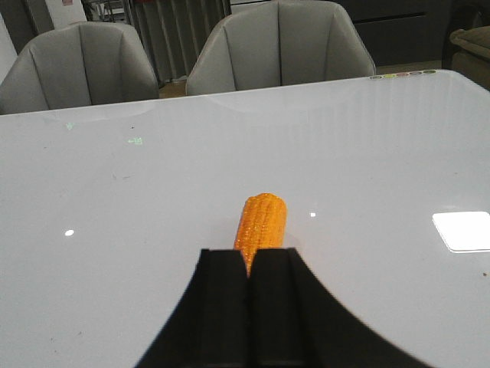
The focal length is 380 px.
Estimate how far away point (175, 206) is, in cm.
47.7
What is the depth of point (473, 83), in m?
0.73
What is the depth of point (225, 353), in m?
0.08
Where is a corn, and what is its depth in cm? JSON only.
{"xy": [262, 221], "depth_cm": 35.8}
